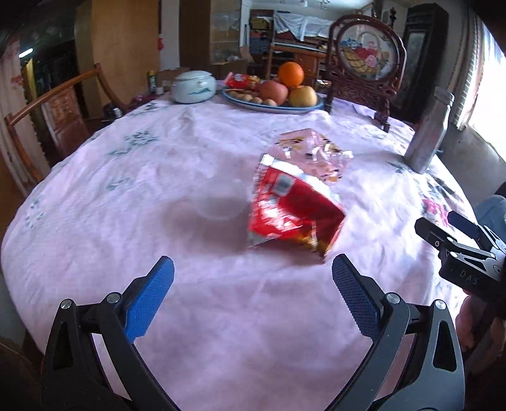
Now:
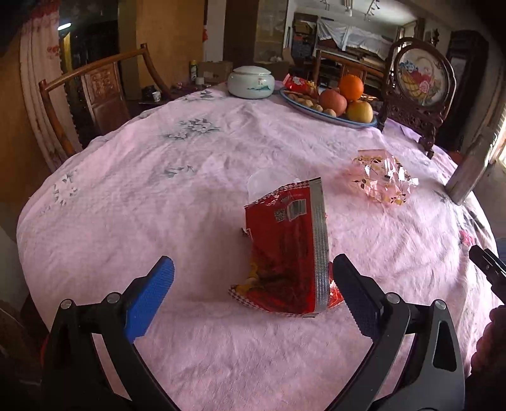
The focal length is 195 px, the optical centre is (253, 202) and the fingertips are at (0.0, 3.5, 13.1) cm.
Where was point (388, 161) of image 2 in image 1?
[312, 139]
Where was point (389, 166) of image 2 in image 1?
[312, 143]
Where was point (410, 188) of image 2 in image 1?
[342, 162]
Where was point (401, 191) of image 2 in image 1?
[331, 167]
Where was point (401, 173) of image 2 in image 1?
[327, 148]
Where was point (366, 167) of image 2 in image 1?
[284, 149]
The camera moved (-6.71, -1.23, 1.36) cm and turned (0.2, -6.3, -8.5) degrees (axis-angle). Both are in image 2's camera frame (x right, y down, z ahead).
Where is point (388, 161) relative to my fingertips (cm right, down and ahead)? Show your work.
In image 1: (312, 139)
Lens distortion: too large to triangulate
Estimated depth ~ 20.6 cm
Right of the camera ~ 17.6 cm
Down from the camera ~ -5.3 cm
From the fingertips = (right, down, depth) - fingertips = (17.6, -5.3, 20.6) - (0.0, 3.5, 13.1) = (17.6, -8.8, 7.5) cm
Between the fingers? no
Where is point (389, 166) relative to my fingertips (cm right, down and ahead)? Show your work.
In image 1: (312, 143)
Lens distortion: too large to triangulate
Estimated depth ~ 20.3 cm
Right of the camera ~ 17.5 cm
Down from the camera ~ -4.6 cm
From the fingertips = (right, down, depth) - fingertips = (17.5, -4.6, 20.3) - (0.0, 3.5, 13.1) = (17.5, -8.1, 7.2) cm
Between the fingers? no
